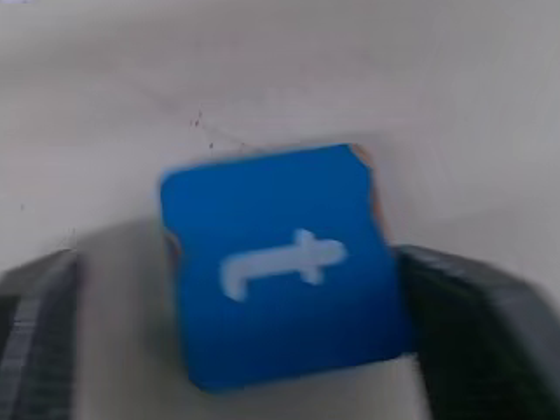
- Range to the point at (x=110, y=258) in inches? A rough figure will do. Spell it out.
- four inches
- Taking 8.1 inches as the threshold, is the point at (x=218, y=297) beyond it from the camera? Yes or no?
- no
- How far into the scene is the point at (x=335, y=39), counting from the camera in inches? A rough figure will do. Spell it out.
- five inches
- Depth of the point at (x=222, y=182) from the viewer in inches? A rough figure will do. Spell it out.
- four inches
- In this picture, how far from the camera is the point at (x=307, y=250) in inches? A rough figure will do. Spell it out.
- four inches
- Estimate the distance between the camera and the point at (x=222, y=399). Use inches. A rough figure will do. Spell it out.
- four inches
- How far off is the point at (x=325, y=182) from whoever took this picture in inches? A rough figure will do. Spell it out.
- four inches
